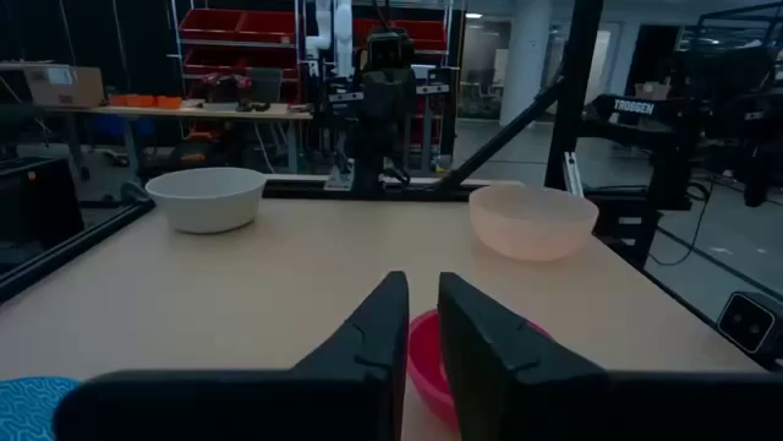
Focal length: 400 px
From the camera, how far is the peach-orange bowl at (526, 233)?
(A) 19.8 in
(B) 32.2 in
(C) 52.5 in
A

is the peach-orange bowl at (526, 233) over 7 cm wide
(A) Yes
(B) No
A

